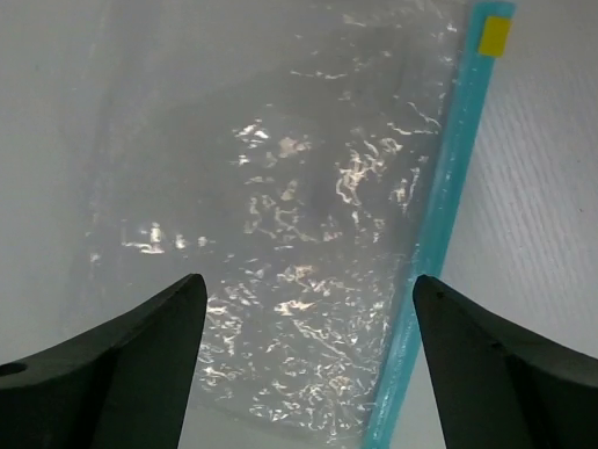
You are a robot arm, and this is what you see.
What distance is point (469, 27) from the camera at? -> Approx. 7.5 inches
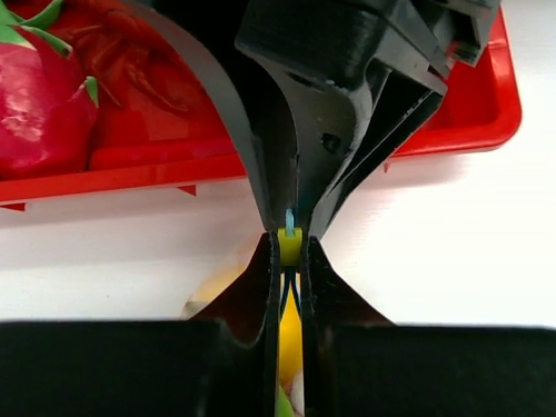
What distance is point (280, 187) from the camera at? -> Approx. 6.2 inches
